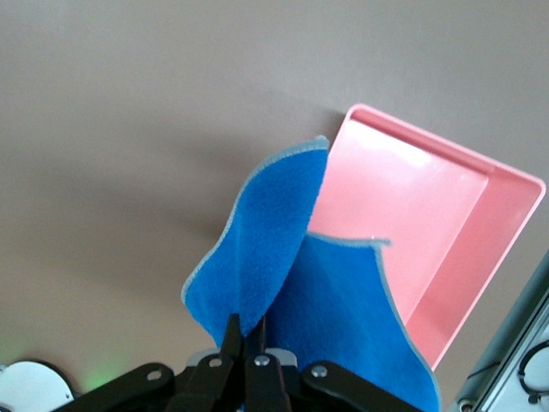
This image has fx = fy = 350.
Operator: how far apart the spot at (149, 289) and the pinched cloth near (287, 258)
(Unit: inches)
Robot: Approx. 19.5 in
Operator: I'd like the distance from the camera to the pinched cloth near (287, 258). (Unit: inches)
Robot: Approx. 5.8 in
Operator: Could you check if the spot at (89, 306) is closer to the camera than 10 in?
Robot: No
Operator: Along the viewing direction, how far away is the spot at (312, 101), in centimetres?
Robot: Approx. 48.7 cm
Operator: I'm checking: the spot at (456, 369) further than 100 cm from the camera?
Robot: No
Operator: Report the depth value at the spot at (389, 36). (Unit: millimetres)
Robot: Approx. 460 mm
